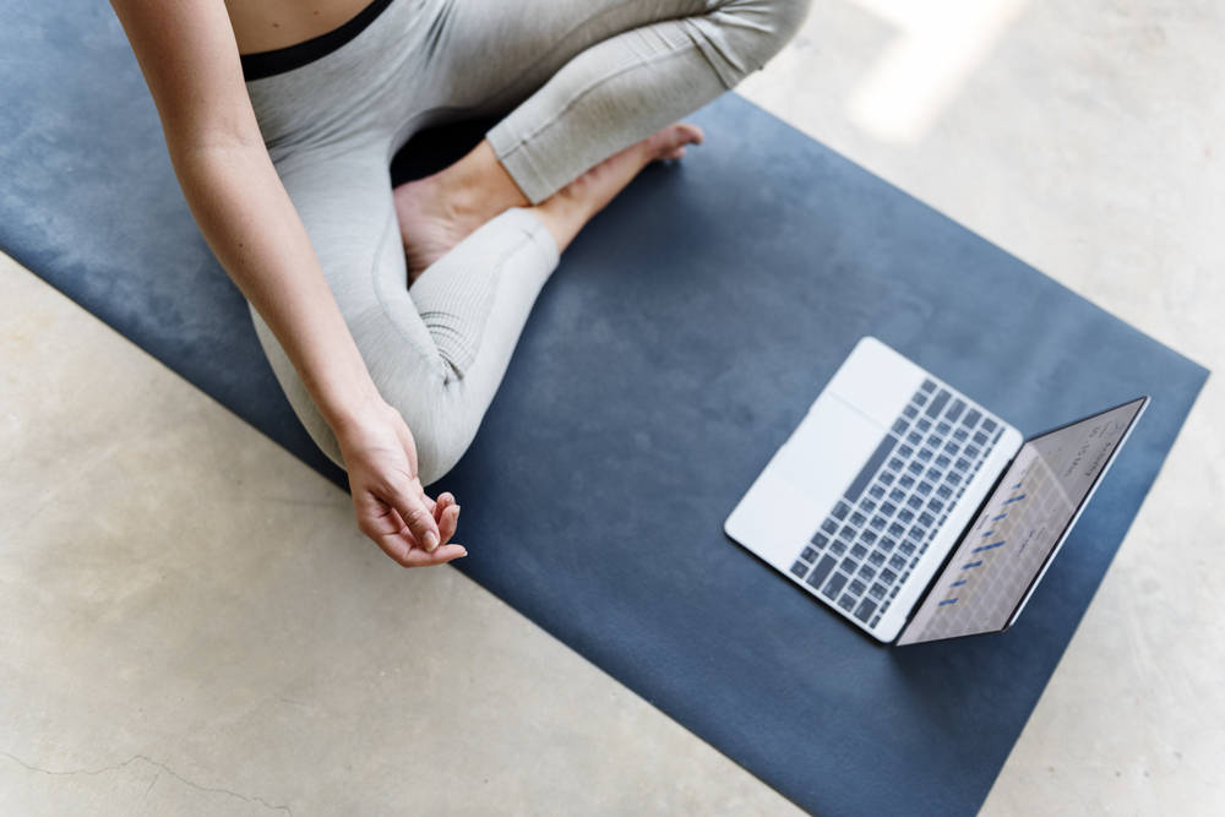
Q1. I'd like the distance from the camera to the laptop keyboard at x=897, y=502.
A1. The camera is 1.131 metres from the laptop keyboard at x=897, y=502.

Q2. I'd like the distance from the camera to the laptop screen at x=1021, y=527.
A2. The camera is 1.006 metres from the laptop screen at x=1021, y=527.

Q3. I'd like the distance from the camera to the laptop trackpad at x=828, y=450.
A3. The camera is 1.150 metres from the laptop trackpad at x=828, y=450.

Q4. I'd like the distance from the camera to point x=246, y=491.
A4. The camera is 1.125 metres from point x=246, y=491.

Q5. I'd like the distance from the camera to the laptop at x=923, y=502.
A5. The camera is 1.130 metres from the laptop at x=923, y=502.

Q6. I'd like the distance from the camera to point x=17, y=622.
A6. The camera is 1.073 metres from point x=17, y=622.

